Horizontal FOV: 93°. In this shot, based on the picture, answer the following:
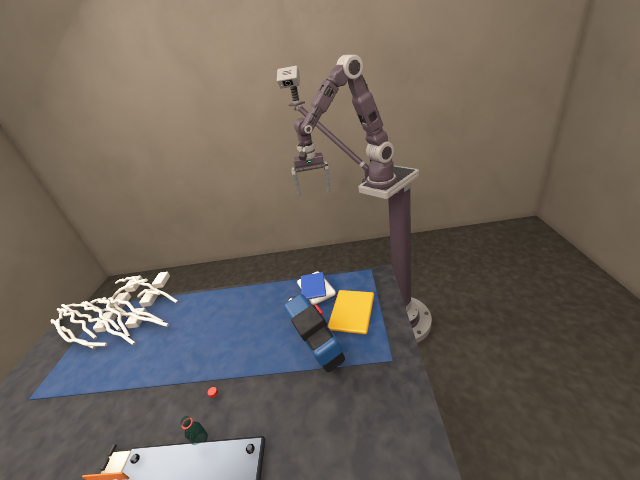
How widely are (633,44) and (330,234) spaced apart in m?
2.12

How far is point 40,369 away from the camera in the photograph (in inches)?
41.91

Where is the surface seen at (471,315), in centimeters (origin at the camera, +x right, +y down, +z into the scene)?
(91.9, 45.8, 185.6)

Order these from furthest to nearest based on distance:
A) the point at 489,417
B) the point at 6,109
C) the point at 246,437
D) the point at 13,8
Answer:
the point at 6,109 → the point at 13,8 → the point at 489,417 → the point at 246,437

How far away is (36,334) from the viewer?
219.2 centimetres

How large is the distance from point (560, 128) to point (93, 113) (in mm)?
3280

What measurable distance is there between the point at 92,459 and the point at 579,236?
110.97 inches

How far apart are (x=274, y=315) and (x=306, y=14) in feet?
5.82

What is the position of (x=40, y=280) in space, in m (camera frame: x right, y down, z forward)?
(-2.079, 0.301, 2.275)

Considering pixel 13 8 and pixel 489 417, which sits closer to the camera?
pixel 489 417

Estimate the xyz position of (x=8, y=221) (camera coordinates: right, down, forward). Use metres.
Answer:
(-2.154, -0.128, 2.115)

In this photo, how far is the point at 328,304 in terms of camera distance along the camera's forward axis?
3.557 ft

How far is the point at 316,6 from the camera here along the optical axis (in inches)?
70.91

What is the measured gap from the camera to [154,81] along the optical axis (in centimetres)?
201.2

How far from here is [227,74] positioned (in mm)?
1992

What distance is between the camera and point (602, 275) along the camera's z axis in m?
1.94

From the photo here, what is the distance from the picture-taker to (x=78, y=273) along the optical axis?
260.0 centimetres

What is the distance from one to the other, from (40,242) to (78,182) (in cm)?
52.6

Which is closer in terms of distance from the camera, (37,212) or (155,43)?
(155,43)

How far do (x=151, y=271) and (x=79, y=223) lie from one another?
27.18 inches

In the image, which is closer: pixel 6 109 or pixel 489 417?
pixel 489 417

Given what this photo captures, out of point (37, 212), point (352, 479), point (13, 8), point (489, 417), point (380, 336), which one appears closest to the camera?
point (352, 479)

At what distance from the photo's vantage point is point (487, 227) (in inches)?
100.78
